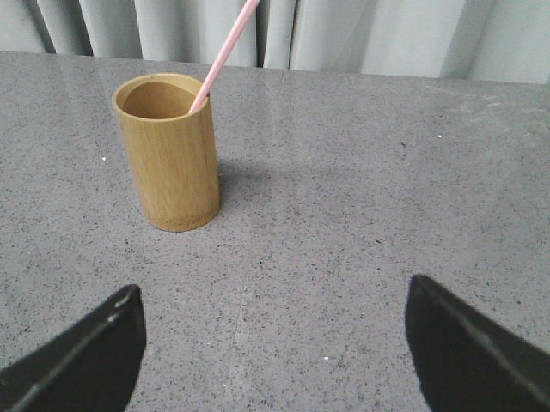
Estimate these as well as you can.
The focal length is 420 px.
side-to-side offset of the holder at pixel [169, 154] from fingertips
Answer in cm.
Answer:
It's 8.9 centimetres to the left.
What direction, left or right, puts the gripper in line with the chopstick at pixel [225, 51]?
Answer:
I'd say left.
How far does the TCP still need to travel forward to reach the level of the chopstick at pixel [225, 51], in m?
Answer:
0.252 metres ahead.
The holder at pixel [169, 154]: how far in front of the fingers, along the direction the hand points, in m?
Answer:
Approx. 0.241 metres.
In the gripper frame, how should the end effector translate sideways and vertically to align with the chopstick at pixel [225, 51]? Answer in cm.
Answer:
It's 4.1 centimetres to the left and 6.0 centimetres up in the gripper's frame.
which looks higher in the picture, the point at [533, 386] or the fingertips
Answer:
The fingertips are higher in the picture.
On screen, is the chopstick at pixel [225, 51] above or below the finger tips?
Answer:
The chopstick at pixel [225, 51] appears above the finger tips in the image.
